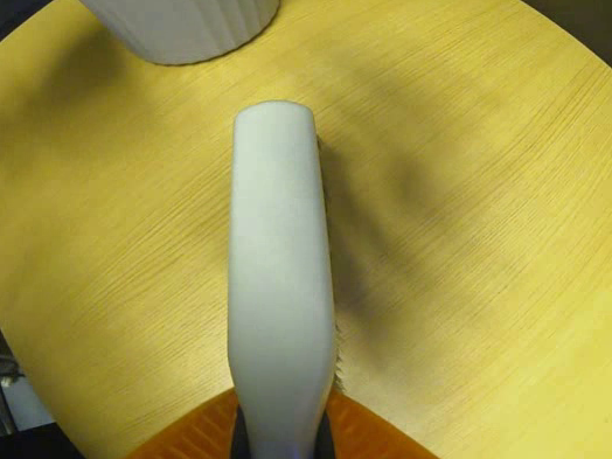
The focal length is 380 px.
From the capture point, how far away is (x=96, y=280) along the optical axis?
8.91 inches

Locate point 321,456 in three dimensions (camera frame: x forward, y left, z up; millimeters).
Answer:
(91, -6, -75)

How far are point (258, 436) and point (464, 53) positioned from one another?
27.1cm

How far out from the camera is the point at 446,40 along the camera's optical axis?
0.714 feet

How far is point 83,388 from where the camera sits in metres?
0.216

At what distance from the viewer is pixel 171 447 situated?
89mm

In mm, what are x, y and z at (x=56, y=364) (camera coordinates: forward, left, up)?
(221, 189, -118)

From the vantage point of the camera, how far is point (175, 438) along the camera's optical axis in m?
0.094

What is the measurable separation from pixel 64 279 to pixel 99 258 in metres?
0.039

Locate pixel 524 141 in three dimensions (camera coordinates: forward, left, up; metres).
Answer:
(0.203, -0.140, 0.063)

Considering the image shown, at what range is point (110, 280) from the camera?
0.225 meters

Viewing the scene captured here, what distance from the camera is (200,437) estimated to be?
0.097m

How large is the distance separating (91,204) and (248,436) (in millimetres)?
213

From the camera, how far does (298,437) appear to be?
0.098 m

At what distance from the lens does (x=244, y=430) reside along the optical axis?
0.339ft
